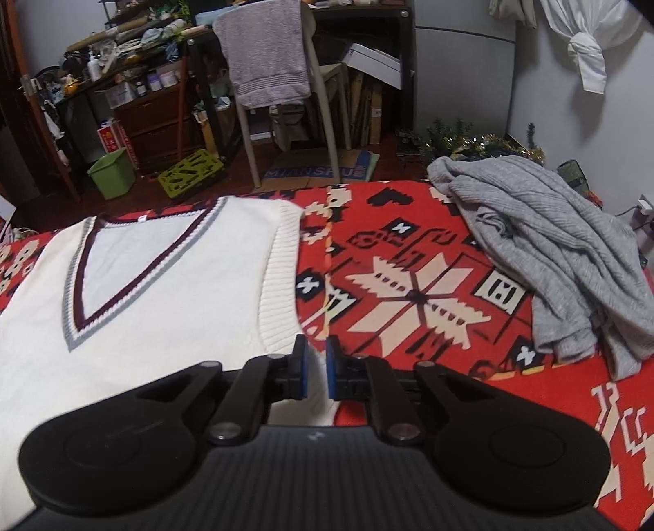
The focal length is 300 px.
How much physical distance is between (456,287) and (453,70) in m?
1.30

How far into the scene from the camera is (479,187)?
0.22 m

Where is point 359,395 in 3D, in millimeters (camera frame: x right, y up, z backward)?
(14, -41, -92)

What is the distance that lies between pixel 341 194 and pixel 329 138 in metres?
0.83

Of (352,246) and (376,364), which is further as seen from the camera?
(352,246)

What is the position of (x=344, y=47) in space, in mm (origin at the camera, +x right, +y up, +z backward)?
(136, 1017, -1119)

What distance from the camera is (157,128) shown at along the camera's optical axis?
139.4 cm

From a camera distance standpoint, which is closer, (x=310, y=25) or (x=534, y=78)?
(x=310, y=25)

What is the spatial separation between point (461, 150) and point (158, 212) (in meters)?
1.20

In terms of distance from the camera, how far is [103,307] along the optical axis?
0.694ft

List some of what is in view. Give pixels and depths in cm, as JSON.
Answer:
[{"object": "crumpled grey sweater", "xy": [552, 253], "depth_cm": 16.1}, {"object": "vest", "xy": [164, 306], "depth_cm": 20.4}]

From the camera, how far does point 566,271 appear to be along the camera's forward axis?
150mm

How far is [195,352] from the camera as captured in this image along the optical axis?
0.17 meters

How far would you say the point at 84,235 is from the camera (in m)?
0.30

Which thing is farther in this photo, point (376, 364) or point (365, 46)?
point (365, 46)

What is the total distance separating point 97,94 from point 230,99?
121.8 centimetres

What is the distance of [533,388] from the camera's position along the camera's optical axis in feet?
0.43

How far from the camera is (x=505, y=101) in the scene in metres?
1.07
